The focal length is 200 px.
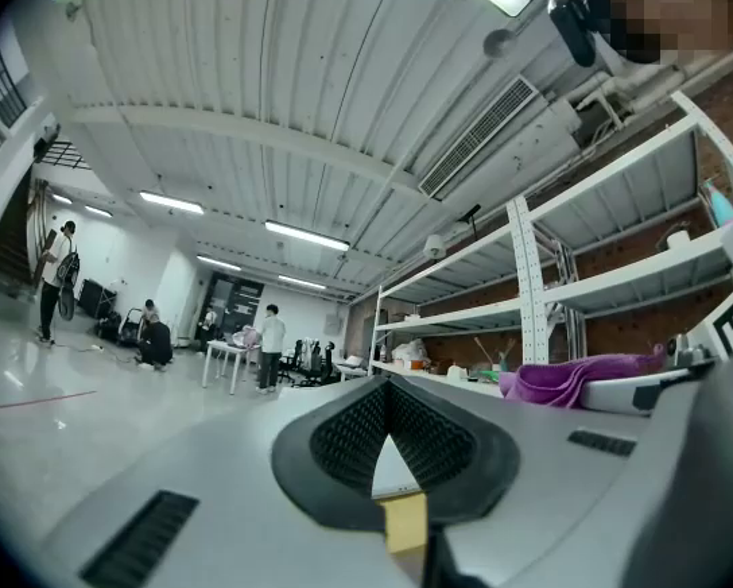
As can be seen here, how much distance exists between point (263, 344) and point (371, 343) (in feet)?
6.883

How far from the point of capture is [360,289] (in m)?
5.872

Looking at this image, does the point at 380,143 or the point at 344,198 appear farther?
the point at 344,198

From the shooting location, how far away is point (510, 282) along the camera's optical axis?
1534mm

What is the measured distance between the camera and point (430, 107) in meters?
1.191

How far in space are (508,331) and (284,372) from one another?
5.346 m

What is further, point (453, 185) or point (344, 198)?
point (344, 198)

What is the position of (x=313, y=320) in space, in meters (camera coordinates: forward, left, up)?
(6.052, 1.595, -0.793)

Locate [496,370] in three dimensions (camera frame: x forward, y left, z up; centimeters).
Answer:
(113.4, -82.9, -51.0)

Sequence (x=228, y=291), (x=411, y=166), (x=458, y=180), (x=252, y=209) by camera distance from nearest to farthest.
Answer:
(x=458, y=180) → (x=411, y=166) → (x=252, y=209) → (x=228, y=291)

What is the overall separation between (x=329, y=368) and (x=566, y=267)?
4.157 meters

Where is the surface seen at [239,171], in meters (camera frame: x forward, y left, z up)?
(2.170, 1.681, 1.537)

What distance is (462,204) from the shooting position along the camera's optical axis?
1.762 meters

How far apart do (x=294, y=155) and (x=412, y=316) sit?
208.4cm

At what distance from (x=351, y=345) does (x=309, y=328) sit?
134.4 centimetres

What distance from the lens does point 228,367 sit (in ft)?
14.789

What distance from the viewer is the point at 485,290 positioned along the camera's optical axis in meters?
1.789

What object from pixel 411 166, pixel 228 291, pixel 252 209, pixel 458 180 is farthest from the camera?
pixel 228 291

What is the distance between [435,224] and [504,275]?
4.640 ft

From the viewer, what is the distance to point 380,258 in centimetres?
397.9

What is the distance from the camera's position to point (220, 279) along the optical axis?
18.288 feet

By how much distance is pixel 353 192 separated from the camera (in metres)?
2.343

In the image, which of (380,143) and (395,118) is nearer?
(395,118)
